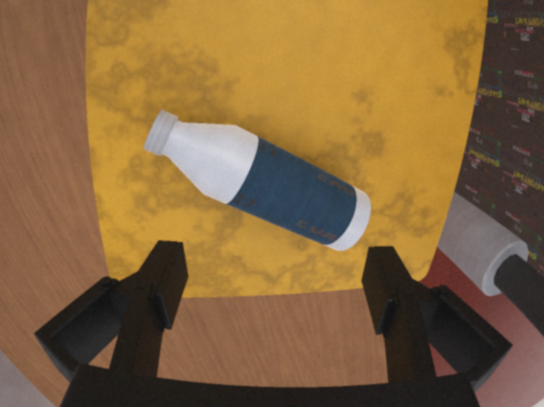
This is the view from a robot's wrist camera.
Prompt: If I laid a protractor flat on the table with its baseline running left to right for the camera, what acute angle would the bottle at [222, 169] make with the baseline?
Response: 29°

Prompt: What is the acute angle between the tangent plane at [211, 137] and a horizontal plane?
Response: 50°

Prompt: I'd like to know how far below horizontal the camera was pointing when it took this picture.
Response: 63°

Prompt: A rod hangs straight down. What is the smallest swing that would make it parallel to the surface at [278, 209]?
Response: 74°

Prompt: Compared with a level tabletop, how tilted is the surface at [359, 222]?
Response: 19°

